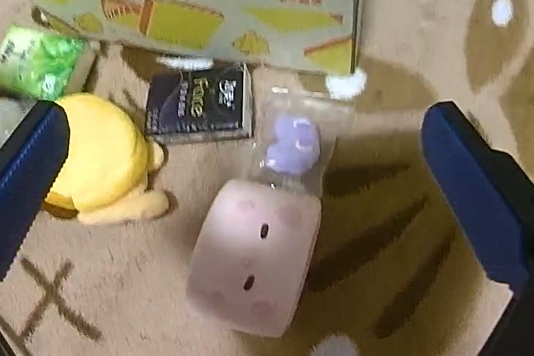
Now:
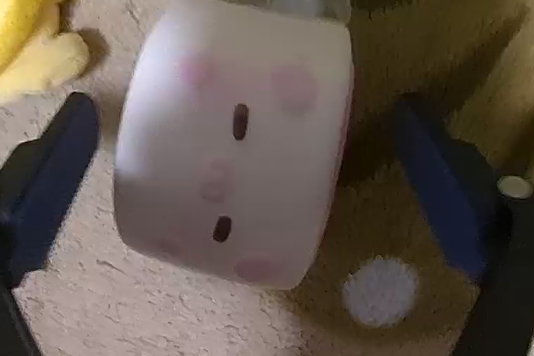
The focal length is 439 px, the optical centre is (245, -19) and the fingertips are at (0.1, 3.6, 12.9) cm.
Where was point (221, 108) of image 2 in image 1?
[255, 223]
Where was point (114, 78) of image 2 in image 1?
[179, 220]
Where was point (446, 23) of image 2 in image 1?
[377, 203]
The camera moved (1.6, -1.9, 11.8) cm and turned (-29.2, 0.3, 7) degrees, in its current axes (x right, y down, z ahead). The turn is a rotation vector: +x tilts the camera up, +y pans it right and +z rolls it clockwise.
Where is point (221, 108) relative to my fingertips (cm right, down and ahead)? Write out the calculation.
In image 1: (255, 223)
Lens distortion: too large to triangulate
Estimated depth ≈ 9.4 cm
Right of the camera = (x - centre x) * depth / focal length = (221 - 245) * 9.4 / 439 = -0.5 cm
Down from the camera = (y - centre y) * depth / focal length = (108 - (-19)) * 9.4 / 439 = 2.7 cm
Offset = (right, down, depth) - fingertips = (-0.5, 2.7, 9.4) - (0.1, 3.6, 12.9) = (-0.6, -0.9, -3.5) cm
Between the fingers? maybe
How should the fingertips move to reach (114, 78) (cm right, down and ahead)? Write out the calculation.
In image 1: (179, 220)
Lens distortion: too large to triangulate
Estimated depth ≈ 15.2 cm
Right of the camera ≈ -4.8 cm
Down from the camera ≈ 3.5 cm
Offset = (right, down, depth) - fingertips = (-4.8, 3.5, 15.2) - (0.1, 3.6, 12.9) = (-4.9, -0.1, 2.3) cm
Between the fingers? no
